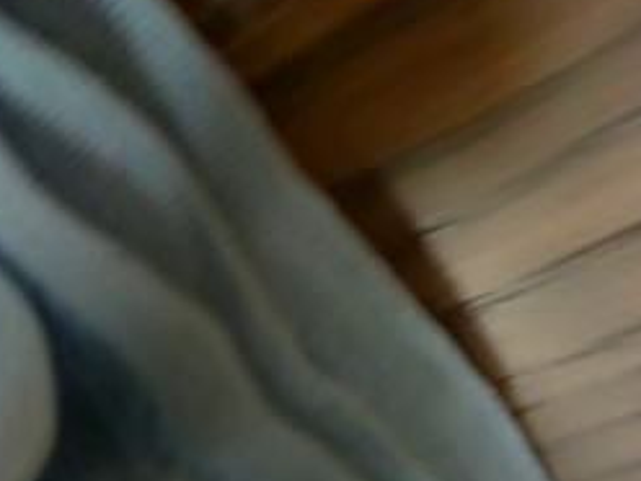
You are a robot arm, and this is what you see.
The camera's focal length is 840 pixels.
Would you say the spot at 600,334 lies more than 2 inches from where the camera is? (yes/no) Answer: yes
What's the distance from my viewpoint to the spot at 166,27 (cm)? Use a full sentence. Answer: The spot at 166,27 appears at a camera distance of 6.6 centimetres.
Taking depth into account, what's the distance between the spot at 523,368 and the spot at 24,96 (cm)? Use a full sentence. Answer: The spot at 523,368 and the spot at 24,96 are 5.3 centimetres apart.
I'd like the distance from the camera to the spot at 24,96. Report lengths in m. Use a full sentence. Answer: Measured from the camera, the spot at 24,96 is 0.067 metres away.
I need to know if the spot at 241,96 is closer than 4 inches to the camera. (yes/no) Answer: yes
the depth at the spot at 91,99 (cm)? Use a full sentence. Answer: Measured from the camera, the spot at 91,99 is 6.8 centimetres away.
